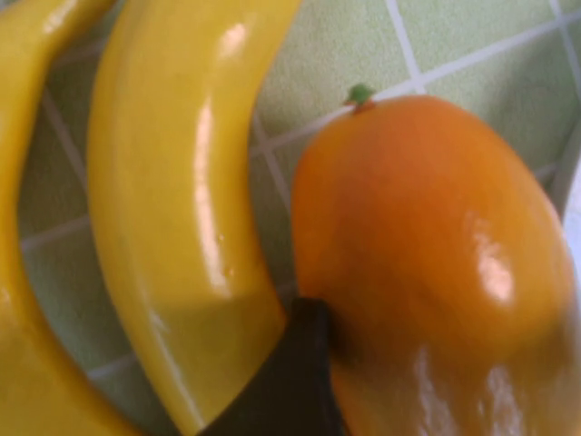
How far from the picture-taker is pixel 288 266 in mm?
163

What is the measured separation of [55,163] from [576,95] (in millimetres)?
156

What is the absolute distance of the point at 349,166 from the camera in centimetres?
11.0

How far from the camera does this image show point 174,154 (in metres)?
0.12

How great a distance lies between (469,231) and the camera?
98 mm

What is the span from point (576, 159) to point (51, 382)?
156 millimetres

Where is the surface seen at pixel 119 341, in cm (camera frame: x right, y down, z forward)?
(-4.8, 3.2, 15.8)

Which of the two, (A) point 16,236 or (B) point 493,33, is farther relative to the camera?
(B) point 493,33

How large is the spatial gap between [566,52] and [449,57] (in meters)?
0.04

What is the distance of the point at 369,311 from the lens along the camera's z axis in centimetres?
10.4

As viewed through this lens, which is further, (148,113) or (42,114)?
(42,114)

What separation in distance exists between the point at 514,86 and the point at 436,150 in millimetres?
82

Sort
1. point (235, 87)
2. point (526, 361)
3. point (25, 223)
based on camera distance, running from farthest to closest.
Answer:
1. point (25, 223)
2. point (235, 87)
3. point (526, 361)

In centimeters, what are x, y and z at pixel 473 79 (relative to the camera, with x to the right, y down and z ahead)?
(5.6, -4.6, 16.8)

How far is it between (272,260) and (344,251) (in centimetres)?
5.7

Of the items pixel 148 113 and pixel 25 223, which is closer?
pixel 148 113

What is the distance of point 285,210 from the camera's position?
0.531 feet

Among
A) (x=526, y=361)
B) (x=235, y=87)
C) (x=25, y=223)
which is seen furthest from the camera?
(x=25, y=223)

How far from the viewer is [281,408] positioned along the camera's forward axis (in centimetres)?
7.0

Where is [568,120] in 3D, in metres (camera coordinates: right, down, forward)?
(0.088, -0.034, 0.173)

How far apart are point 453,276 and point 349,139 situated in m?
0.04

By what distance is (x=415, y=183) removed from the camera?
0.10m

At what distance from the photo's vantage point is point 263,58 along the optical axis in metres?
0.13
